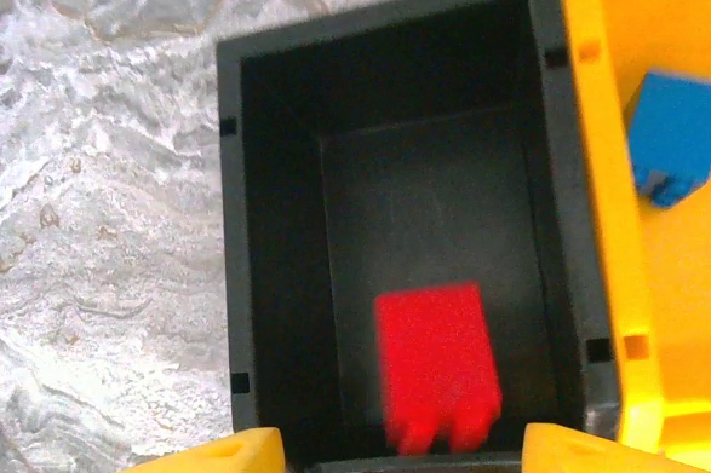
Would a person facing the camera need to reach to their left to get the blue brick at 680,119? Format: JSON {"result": "yes"}
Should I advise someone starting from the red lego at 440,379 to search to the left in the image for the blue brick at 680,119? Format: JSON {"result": "no"}
